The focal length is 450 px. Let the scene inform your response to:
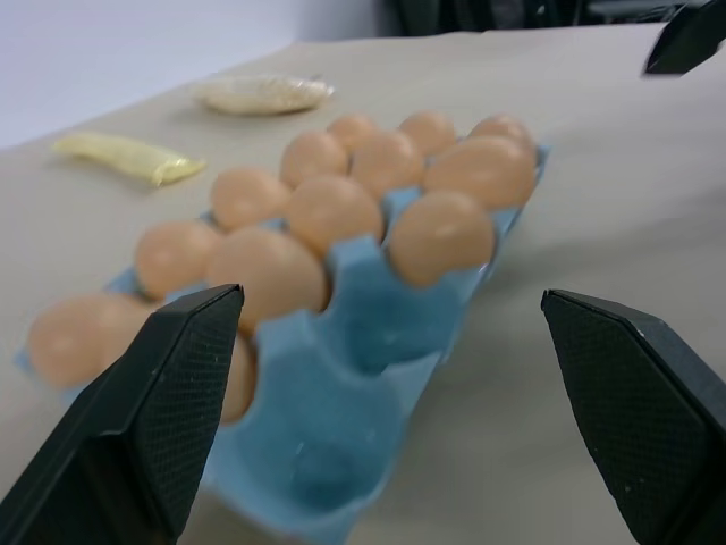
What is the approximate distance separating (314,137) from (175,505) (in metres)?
0.22

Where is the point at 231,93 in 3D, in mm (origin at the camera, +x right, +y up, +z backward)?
(-147, 203, -501)

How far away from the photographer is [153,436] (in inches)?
2.41

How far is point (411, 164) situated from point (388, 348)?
112 mm

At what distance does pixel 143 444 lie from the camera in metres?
0.06

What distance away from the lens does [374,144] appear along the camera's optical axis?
248 millimetres

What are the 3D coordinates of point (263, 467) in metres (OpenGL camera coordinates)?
(-0.028, -0.055, -0.125)

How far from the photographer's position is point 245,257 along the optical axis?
0.16m

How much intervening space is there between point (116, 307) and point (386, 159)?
0.15 metres

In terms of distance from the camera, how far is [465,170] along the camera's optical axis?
0.20 meters

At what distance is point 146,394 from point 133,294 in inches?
5.25

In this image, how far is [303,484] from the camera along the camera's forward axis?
4.93 inches

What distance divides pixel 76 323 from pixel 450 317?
0.13 metres

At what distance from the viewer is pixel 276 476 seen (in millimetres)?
125

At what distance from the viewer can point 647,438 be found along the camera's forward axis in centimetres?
6.7

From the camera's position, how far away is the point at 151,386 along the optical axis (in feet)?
0.20

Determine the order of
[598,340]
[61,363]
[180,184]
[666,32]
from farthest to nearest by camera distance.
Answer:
[180,184] > [666,32] > [61,363] > [598,340]

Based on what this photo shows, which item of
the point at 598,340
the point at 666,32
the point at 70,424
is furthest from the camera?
the point at 666,32

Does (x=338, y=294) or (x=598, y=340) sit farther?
(x=338, y=294)

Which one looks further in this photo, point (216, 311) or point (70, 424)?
point (216, 311)

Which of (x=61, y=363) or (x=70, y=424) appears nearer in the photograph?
(x=70, y=424)

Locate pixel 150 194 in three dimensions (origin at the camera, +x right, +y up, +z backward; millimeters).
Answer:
(-183, 69, -384)

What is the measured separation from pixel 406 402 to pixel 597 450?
59 millimetres
